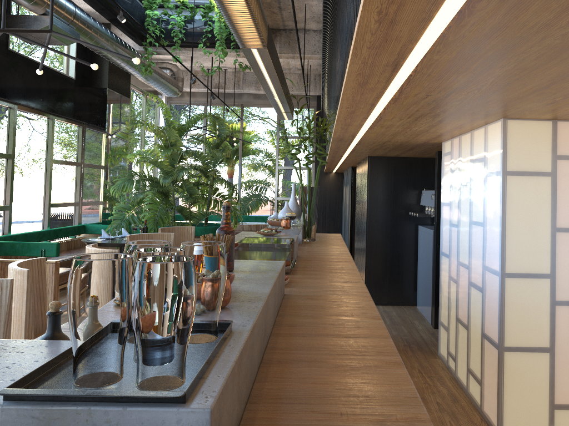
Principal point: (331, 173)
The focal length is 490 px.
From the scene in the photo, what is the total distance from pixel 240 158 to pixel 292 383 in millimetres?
12017

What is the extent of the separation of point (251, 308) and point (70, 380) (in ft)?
1.90

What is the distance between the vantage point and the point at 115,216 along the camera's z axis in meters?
8.52

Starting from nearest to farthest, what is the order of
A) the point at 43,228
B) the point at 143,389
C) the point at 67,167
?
the point at 143,389
the point at 43,228
the point at 67,167

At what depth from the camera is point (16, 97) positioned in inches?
262

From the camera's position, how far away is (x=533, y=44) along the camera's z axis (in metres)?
1.61

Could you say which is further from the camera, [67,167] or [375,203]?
[67,167]

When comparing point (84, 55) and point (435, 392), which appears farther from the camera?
point (84, 55)

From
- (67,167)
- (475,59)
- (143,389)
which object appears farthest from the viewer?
(67,167)

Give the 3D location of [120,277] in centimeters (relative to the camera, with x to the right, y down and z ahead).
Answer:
(-34, 17, 81)

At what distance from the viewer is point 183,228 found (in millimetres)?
5213

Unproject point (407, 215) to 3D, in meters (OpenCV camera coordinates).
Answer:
(1.04, 0.57, 6.72)

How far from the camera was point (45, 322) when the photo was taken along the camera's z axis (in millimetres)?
2722

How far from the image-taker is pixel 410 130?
12.7 feet

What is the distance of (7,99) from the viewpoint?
6.47 m

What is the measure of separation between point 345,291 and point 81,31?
5.88 meters

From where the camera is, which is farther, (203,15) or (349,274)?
(203,15)

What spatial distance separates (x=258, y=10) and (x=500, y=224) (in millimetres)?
1986

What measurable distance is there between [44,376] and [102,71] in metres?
9.00

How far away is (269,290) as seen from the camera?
62.8 inches

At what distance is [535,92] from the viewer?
2.36 metres

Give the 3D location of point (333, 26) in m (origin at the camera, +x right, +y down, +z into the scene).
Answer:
(0.01, -1.65, 5.53)

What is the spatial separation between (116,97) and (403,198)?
5.82 meters
